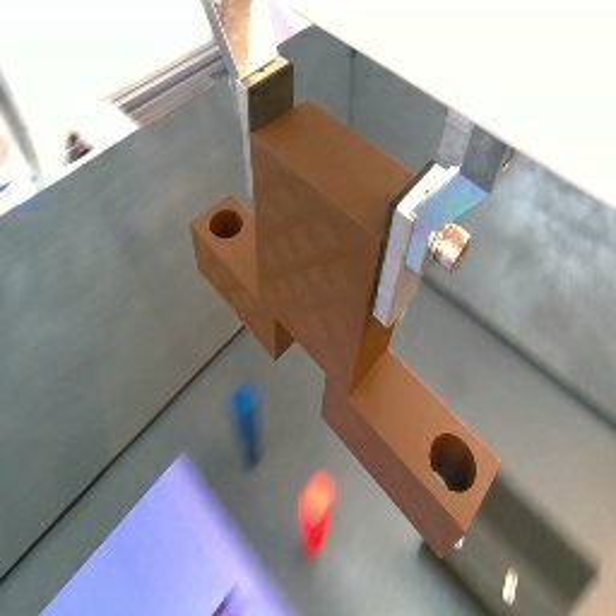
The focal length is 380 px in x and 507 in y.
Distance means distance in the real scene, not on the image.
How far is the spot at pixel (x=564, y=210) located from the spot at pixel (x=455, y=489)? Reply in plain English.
The straight-line distance between the spot at pixel (x=564, y=210) and the spot at pixel (x=455, y=489) is 38.3 cm.
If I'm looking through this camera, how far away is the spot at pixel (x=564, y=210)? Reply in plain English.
The spot at pixel (x=564, y=210) appears at a camera distance of 43.9 cm.
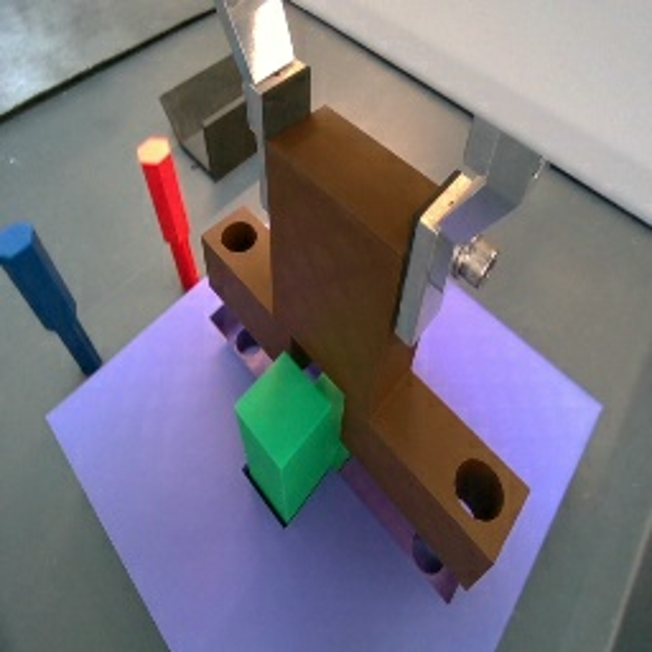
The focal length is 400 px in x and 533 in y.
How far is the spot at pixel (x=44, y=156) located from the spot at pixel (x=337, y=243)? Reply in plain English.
The straight-line distance between the spot at pixel (x=44, y=156) and the spot at pixel (x=337, y=243) is 42.6 cm.
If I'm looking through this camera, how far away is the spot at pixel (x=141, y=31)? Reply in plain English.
The spot at pixel (x=141, y=31) appears at a camera distance of 51.2 cm.
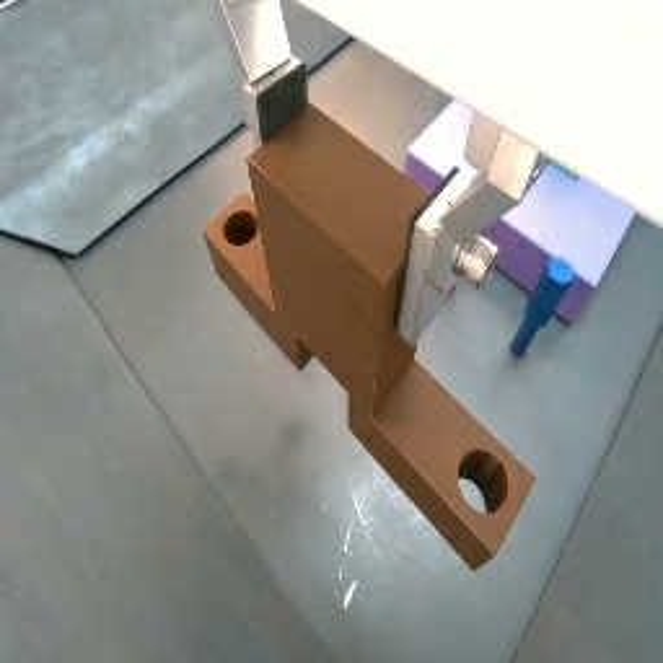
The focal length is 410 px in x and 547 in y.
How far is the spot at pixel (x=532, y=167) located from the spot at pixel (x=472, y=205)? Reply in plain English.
The straight-line distance between the spot at pixel (x=532, y=167) and the spot at pixel (x=472, y=205) is 1.5 cm.
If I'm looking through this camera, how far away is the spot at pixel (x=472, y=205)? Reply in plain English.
The spot at pixel (x=472, y=205) appears at a camera distance of 9.9 cm.
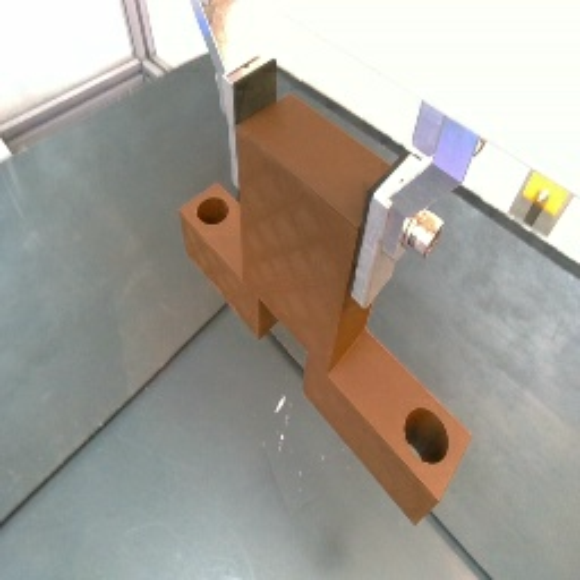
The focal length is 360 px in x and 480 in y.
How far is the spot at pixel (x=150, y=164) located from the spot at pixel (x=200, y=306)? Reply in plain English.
The straight-line distance between the spot at pixel (x=150, y=164) and the spot at pixel (x=200, y=306) is 13.2 cm.
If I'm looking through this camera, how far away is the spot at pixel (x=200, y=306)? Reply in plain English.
The spot at pixel (x=200, y=306) appears at a camera distance of 42.3 cm.
